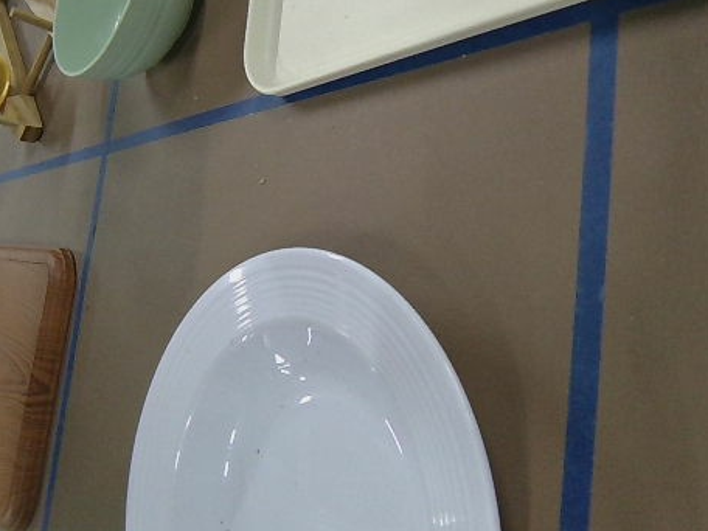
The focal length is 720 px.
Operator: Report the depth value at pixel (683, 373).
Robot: approximately 8.6 in
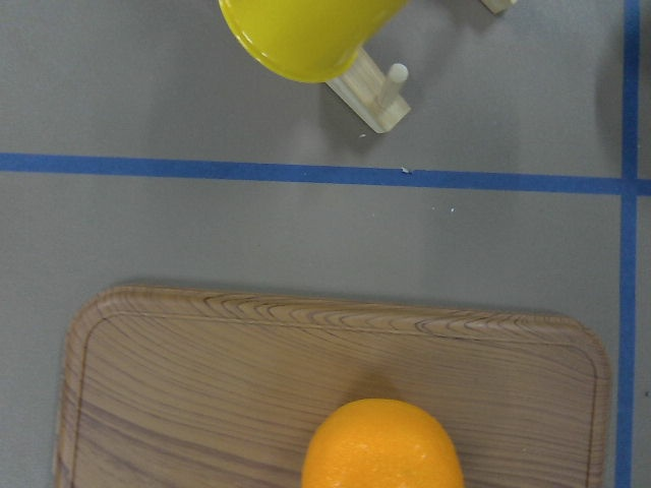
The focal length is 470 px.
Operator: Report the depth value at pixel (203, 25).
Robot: approximately 10.5 in
